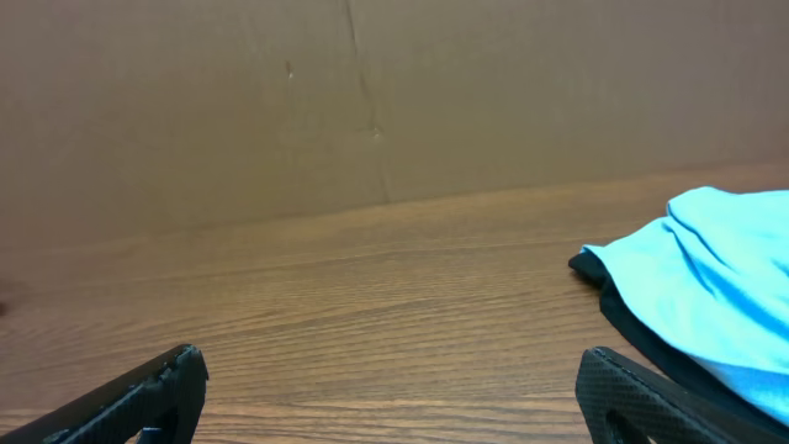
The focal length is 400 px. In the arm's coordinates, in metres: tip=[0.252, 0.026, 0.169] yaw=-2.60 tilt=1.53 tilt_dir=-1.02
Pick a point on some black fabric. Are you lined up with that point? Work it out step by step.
Black fabric: pixel (678, 365)
Going straight down, the gripper lands: below the picture
Error right in the picture ≈ 0.175 m
Error up in the picture ≈ 0.139 m
Picture right, in the arm's axes = (cos(yaw), sin(yaw)) = (cos(-2.60), sin(-2.60)) = (-0.857, -0.516)
Picture up, in the arm's axes = (-sin(yaw), cos(yaw)) = (0.516, -0.857)
Move = error right * picture right + error up * picture up = 0.175 * (-0.857, -0.516) + 0.139 * (0.516, -0.857) = (-0.078, -0.209) m
Target = tip + move = (0.252, 0.026) + (-0.078, -0.209) = (0.174, -0.183) m
Length of the move = sqrt((-0.078)^2 + (-0.209)^2) = 0.223 m
Lined up (within 0.02 m)? 0.223 >= 0.02, so no
